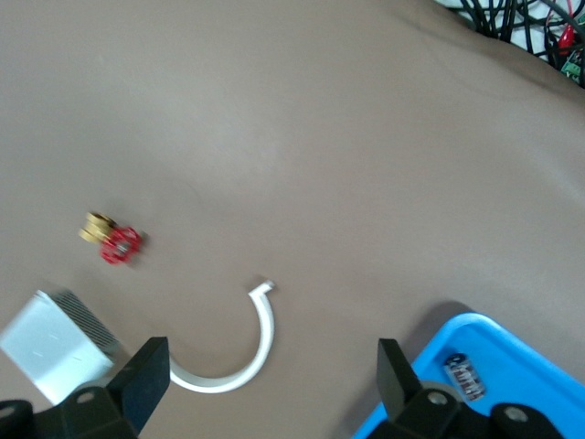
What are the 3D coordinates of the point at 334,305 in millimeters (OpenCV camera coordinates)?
(49, 104, 448)

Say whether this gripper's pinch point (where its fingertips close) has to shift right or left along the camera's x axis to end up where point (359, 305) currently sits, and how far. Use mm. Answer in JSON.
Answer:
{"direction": "right", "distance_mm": 91}

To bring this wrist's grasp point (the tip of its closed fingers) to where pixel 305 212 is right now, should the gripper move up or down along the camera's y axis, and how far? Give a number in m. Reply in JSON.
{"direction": "up", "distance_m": 0.076}

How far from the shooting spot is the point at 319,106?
44.1 centimetres

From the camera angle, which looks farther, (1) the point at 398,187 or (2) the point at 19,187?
(2) the point at 19,187

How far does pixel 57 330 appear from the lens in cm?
44.9

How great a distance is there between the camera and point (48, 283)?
489 mm

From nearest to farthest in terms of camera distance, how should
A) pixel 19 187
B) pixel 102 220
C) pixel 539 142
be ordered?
pixel 539 142, pixel 102 220, pixel 19 187

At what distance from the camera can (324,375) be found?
452 millimetres

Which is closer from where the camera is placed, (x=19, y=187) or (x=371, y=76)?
(x=371, y=76)

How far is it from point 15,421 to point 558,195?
1.670ft

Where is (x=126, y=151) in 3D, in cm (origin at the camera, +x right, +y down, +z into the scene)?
(-22.5, -9.6, 47.0)

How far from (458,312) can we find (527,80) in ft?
0.947

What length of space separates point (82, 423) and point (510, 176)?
46.7 cm

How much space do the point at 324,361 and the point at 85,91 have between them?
0.479 meters

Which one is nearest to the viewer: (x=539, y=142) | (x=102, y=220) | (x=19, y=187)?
(x=539, y=142)

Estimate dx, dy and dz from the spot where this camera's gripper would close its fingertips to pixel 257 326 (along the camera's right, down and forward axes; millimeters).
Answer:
(-39, 71, 295)

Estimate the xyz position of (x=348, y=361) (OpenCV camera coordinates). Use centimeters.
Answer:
(6.8, 17.5, 44.8)

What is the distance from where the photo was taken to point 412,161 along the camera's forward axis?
0.432m

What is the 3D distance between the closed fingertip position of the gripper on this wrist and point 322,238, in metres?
0.289

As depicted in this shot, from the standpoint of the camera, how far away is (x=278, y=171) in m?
0.450

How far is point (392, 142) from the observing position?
43.3cm

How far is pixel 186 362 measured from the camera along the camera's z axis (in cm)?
47.1

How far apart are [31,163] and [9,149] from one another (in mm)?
38

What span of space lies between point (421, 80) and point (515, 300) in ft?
0.950

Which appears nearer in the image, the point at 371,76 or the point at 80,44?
the point at 371,76

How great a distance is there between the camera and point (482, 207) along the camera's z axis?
42.5 centimetres
